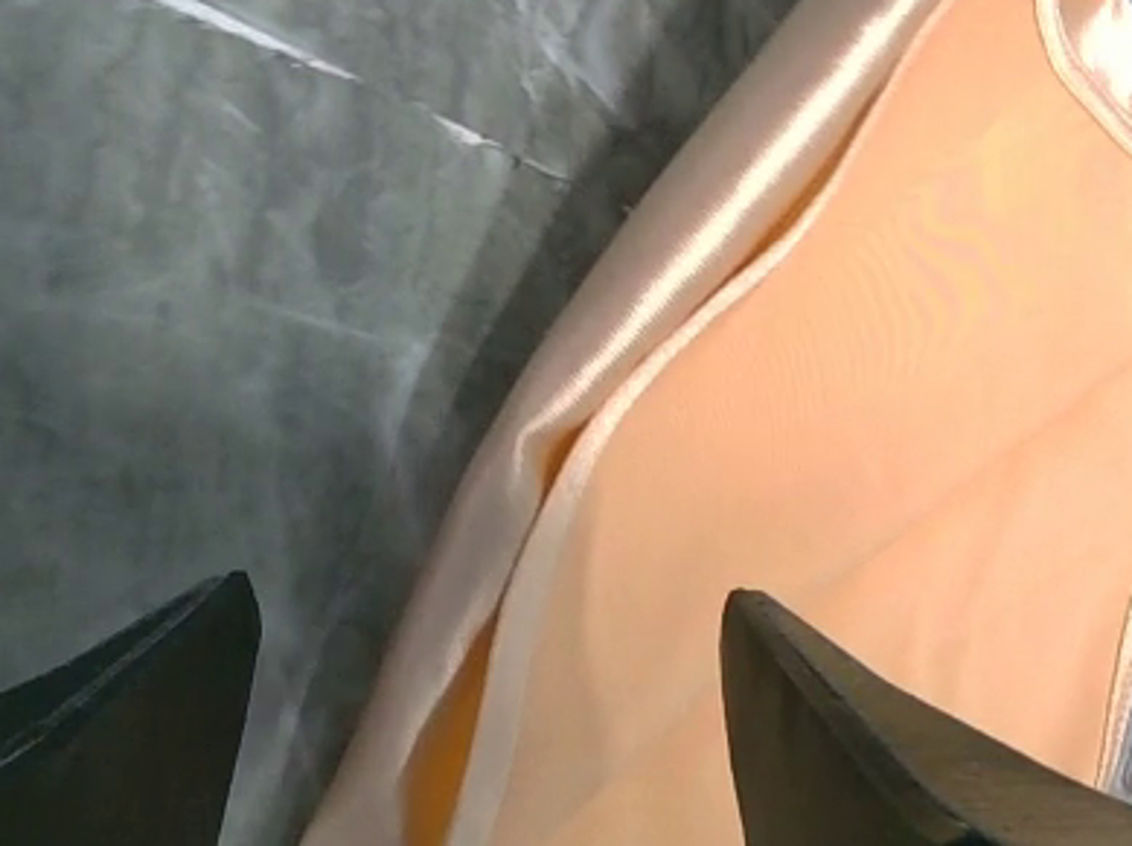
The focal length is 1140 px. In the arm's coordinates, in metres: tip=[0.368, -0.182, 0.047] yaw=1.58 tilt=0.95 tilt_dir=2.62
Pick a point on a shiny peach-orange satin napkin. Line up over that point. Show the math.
Shiny peach-orange satin napkin: pixel (894, 370)
Going straight down, the gripper lands at: (363, 573)
Gap right in the image ≈ 0.125 m
Gap up in the image ≈ 0.033 m
Image right, in the arm's axes = (cos(yaw), sin(yaw)) = (cos(1.58), sin(1.58)) = (-0.009, 1.000)
Image up, in the arm's axes = (-sin(yaw), cos(yaw)) = (-1.000, -0.009)
Move = gap right · image right + gap up · image up = 0.125 · (-0.009, 1.000) + 0.033 · (-1.000, -0.009) = (-0.034, 0.125) m
New position = tip + move = (0.368, -0.182) + (-0.034, 0.125) = (0.334, -0.057) m
Length of the move = √((-0.034)² + 0.125²) = 0.130 m
Lined up before the move (within 0.02 m)? 0.130 ≥ 0.02, so no
